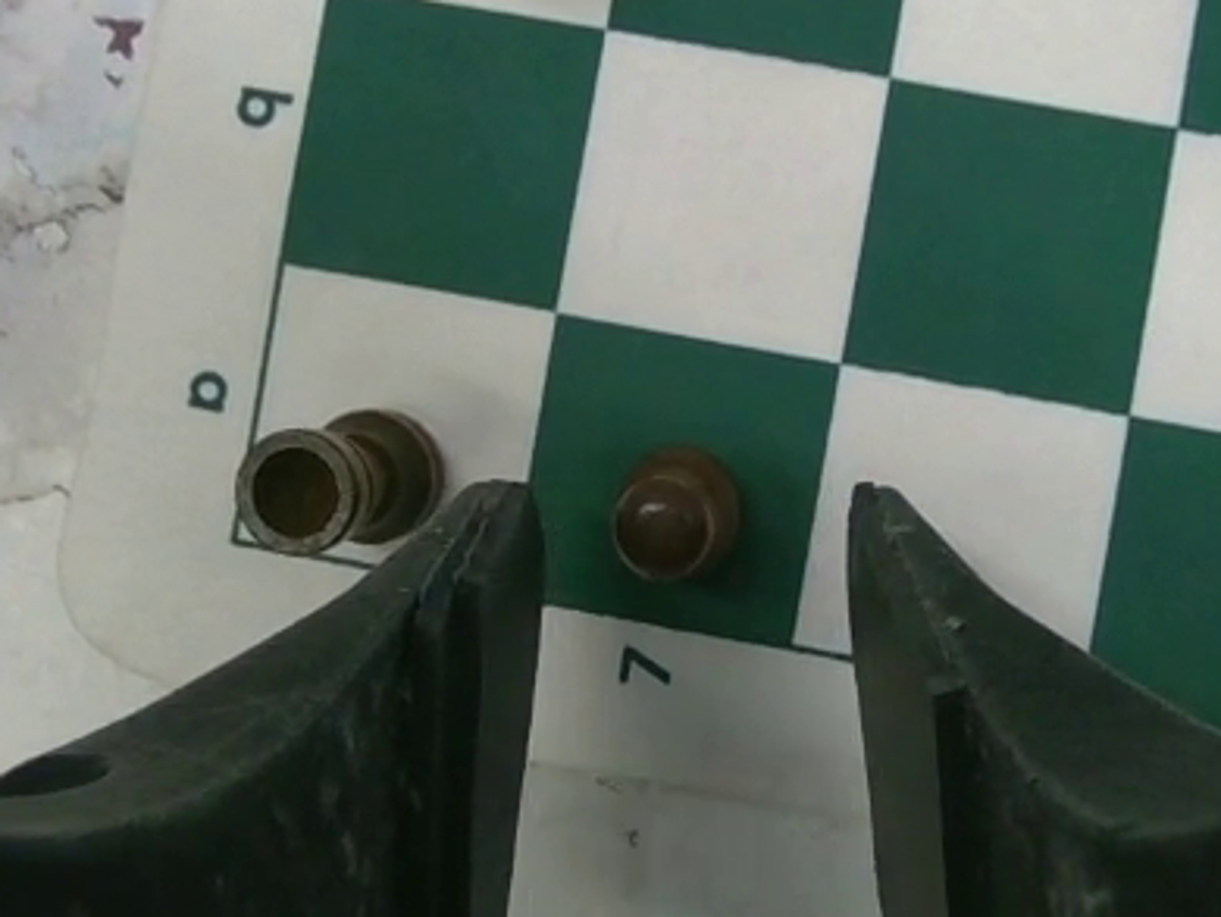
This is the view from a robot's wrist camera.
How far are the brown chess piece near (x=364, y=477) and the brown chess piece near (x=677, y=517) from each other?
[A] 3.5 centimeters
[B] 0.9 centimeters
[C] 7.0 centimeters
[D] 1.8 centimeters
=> [A]
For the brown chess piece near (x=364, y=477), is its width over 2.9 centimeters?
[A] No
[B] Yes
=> [A]
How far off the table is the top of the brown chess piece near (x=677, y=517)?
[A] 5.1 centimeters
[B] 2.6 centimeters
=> [B]
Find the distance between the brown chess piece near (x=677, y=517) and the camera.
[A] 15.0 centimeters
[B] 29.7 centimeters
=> [A]
